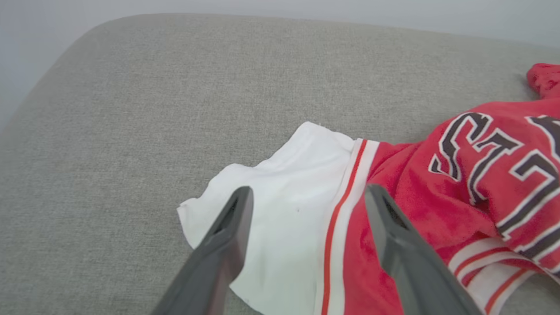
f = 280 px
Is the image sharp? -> The fabric looks fairly sharp, while the gripper fingers are a bit blurry.
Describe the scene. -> A crumpled red and white garment with black-and-white lettering lies on a grey surface, spreading off the right side of the view. Two dark gripper fingers reach in from the bottom edge, near the white part of the fabric. A paler area shows beyond the surface at the top.
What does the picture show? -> It shows a red and white piece of clothing lying rumpled on a grey surface, with two dark gripper fingers in front of it.
How far from the camera would you say the white sleeve at (284, 228) is (cm)? Use a full sentence. -> Judging by eye, the white sleeve at (284, 228) is 18.7 centimetres from the camera.
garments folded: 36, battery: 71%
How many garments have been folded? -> 36 garments have been folded.
quick check: the spot at (1, 279) or the spot at (111, 71) closer to cam? Use a full sentence. -> When the spot at (1, 279) and the spot at (111, 71) are compared by distance to the camera, the closer is the spot at (1, 279).
